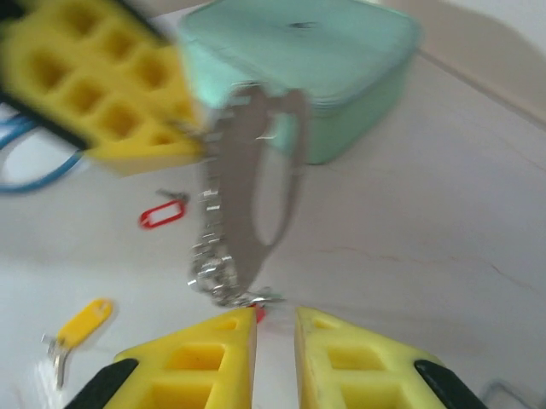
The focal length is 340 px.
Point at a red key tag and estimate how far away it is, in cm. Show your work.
Position in the image: (169, 212)
Edge pixels: (140, 223), (184, 206)
Size in pixels = sqrt((184 - 140)**2 + (223 - 206)**2) = 47 px
Actual size ~ 4.9 cm
Distance = focal length * actual size / size in pixels = 340 * 4.9 / 47 = 35.4 cm
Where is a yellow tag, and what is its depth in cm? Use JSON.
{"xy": [80, 327], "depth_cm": 28.4}
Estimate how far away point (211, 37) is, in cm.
39.7
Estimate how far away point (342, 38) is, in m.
0.40
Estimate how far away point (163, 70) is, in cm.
11.5
